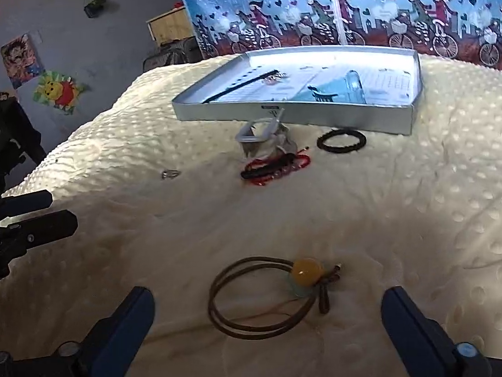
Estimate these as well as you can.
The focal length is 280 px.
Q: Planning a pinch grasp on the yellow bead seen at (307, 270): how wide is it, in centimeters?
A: About 1.7 cm across.
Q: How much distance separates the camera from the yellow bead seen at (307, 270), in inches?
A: Roughly 5.9 in from the viewpoint.
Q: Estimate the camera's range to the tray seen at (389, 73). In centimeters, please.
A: 39.0 cm.
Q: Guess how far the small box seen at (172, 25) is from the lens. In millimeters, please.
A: Depth: 1427 mm.
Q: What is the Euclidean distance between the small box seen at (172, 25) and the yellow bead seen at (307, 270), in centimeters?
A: I get 184.6 cm.
